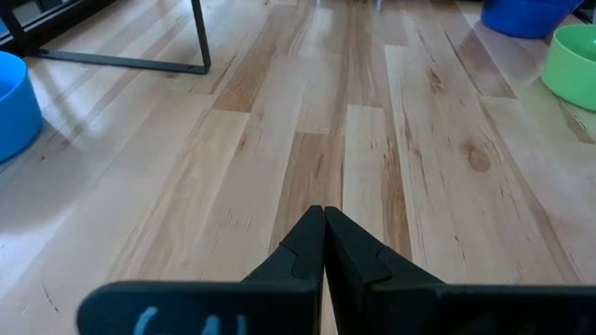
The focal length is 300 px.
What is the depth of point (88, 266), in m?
0.174
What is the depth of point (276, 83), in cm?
31.6
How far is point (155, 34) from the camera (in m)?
0.387
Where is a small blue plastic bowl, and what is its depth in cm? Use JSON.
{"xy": [20, 106], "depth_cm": 22.4}
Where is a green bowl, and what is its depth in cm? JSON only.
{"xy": [570, 68], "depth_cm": 28.9}
